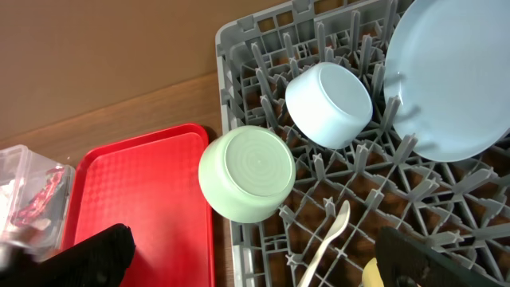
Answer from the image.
Starting at the middle of the photo, does the path to the light blue plate at pixel (447, 76) head away from or towards the left border?
away from
If this photo were cut into a left photo and a right photo, which one, left or right, would the light blue plate at pixel (447, 76) mostly be missing from?
left
